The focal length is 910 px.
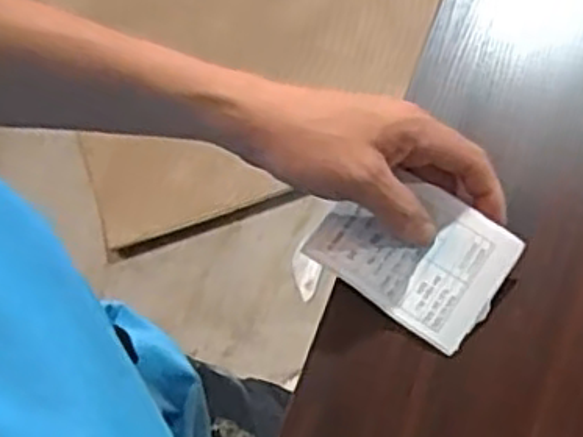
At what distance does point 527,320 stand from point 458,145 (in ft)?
0.36

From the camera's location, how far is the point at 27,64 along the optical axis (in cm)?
48.8

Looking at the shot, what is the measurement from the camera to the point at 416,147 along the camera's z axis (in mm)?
497

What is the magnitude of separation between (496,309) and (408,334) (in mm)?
54

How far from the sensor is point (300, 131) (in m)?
0.48

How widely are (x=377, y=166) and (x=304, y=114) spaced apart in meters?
0.05

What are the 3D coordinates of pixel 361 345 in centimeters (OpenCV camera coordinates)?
(4.1, 7.2, 51.1)

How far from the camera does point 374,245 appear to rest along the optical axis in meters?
0.52

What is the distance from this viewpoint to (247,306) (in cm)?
160.3

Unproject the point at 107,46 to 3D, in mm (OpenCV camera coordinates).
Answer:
(-92, -88, 488)

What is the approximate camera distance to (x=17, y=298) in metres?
0.38

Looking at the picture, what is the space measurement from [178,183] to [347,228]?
1.15 meters

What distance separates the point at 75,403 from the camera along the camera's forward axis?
397mm

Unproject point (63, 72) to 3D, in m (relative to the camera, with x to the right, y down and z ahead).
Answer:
(-0.114, -0.074, 0.490)

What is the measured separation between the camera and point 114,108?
1.663 ft

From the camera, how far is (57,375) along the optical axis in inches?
15.38
